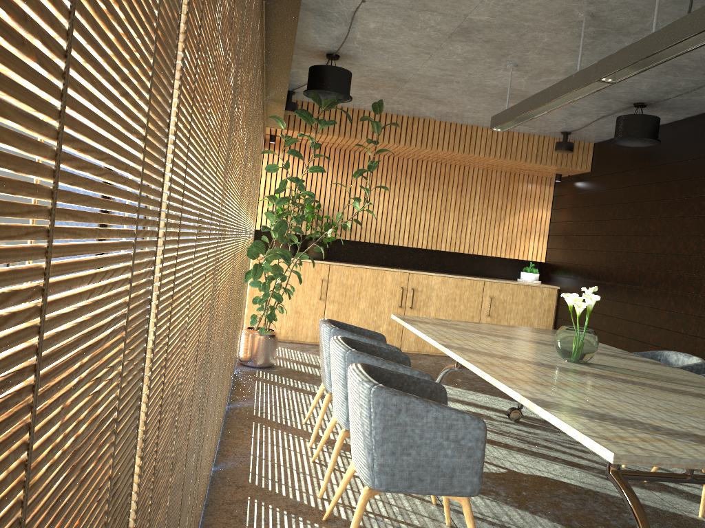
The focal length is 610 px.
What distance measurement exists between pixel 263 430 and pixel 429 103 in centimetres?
482

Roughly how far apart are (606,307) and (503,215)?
2505 millimetres

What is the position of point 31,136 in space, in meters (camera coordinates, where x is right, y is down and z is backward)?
(-3.93, -1.56, -7.48)

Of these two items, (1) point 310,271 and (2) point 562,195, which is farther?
(2) point 562,195

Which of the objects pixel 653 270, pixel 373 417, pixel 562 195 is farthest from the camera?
pixel 562 195

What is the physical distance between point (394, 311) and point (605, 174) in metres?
3.67

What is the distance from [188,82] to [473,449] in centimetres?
230

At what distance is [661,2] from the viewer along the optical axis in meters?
4.26

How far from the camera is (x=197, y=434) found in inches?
93.3

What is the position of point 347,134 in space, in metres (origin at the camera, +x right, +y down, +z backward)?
(-0.07, -1.84, -8.64)

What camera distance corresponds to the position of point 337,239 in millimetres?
10036

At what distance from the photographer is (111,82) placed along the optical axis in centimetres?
65

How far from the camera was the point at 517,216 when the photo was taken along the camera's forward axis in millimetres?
10244

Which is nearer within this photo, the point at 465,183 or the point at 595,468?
the point at 595,468

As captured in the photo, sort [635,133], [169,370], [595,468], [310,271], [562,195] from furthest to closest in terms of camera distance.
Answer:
[562,195] → [310,271] → [635,133] → [595,468] → [169,370]

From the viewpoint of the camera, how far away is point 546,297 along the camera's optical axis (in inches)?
383

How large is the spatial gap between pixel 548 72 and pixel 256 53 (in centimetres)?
345

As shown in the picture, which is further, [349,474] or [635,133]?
[635,133]

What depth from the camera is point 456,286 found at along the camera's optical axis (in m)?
9.52

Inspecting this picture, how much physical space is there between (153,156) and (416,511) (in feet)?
10.9

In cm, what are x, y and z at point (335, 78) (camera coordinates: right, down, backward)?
(-17, -187, -611)

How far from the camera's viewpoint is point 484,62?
6000 mm

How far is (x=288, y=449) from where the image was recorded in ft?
14.9
